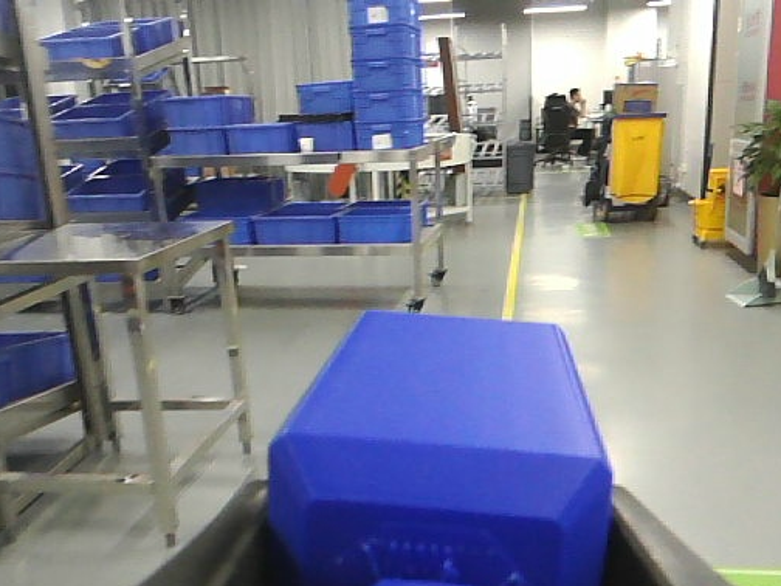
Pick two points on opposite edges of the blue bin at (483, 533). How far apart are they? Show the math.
True size ≈ 4.4 cm
Edge pixels: (266, 522), (607, 540)
Size in the image = √((607 − 266)² + (540 − 522)²) = 341 px
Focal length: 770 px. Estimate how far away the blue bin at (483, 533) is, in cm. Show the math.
Depth = focal length × true size / size in the image = 770 × 4.4 / 341 = 9.9 cm
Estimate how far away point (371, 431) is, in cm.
9.9
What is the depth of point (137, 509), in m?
2.264
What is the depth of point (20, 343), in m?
2.457
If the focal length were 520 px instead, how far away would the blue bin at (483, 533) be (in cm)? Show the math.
Depth = focal length × true size / size in the image = 520 × 4.4 / 341 = 6.7 cm
